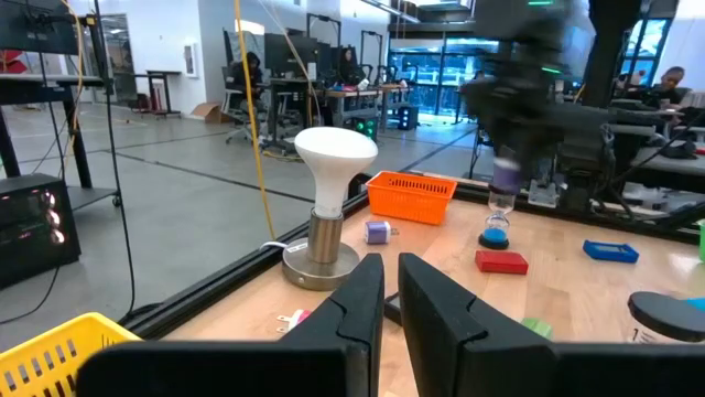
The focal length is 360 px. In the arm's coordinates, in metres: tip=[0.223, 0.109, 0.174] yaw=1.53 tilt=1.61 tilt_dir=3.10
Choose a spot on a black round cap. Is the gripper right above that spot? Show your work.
Black round cap: at (666, 314)
Where the gripper would land: below the image
Gap right in the image ≈ 0.203 m
Gap up in the image ≈ 0.106 m
Image right, in the arm's axes = (cos(yaw), sin(yaw)) = (cos(1.53), sin(1.53)) = (0.041, 0.999)
Image up, in the arm's axes = (-sin(yaw), cos(yaw)) = (-0.999, 0.041)
Move = gap right · image right + gap up · image up = 0.203 · (0.041, 0.999) + 0.106 · (-0.999, 0.041) = (-0.098, 0.207) m
New position = tip + move = (0.223, 0.109) + (-0.098, 0.207) = (0.125, 0.316) m
Length of the move = √((-0.098)² + 0.207²) = 0.229 m
Lined up (within 0.02 m)? 0.229 ≥ 0.02, so no
